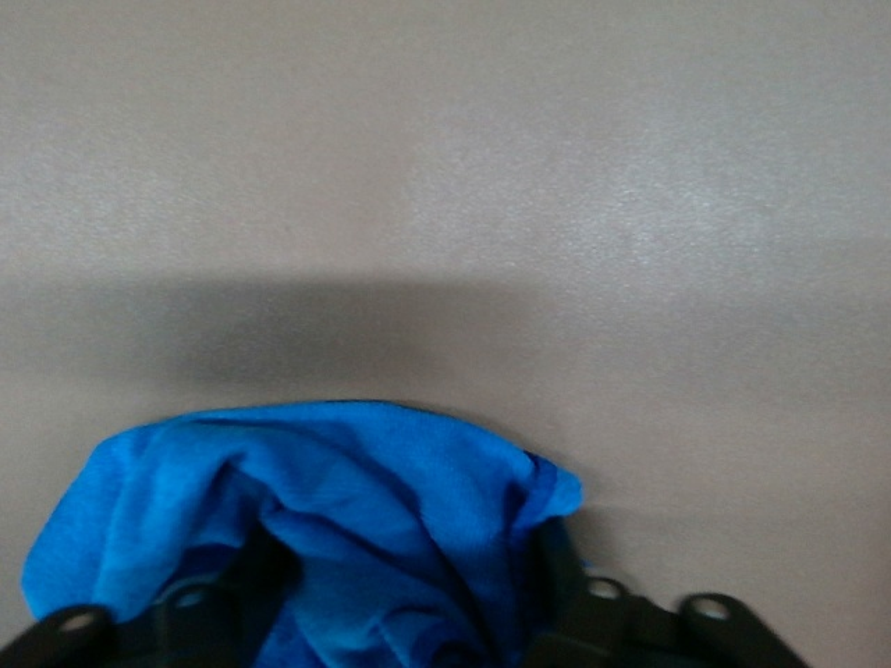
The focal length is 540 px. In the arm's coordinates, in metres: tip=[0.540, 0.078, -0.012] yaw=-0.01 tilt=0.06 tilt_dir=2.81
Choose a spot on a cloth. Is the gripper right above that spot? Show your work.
Cloth: pixel (377, 480)
Where the gripper would land: (413, 532)
Error right in the image ~ -0.006 m
Error up in the image ~ 0.027 m
Image right, in the arm's axes = (cos(yaw), sin(yaw)) = (cos(-0.01), sin(-0.01)) = (1.000, -0.010)
Image up, in the arm's axes = (-sin(yaw), cos(yaw)) = (0.010, 1.000)
Move = error right * image right + error up * image up = -0.006 * (1.000, -0.010) + 0.027 * (0.010, 1.000) = (-0.006, 0.027) m
Goal = tip + move = (0.540, 0.078) + (-0.006, 0.027) = (0.534, 0.105) m
Distance to move = sqrt((-0.006)**2 + 0.027**2) = 0.028 m
Lined up (within 0.02 m)? 0.028 >= 0.02, so no
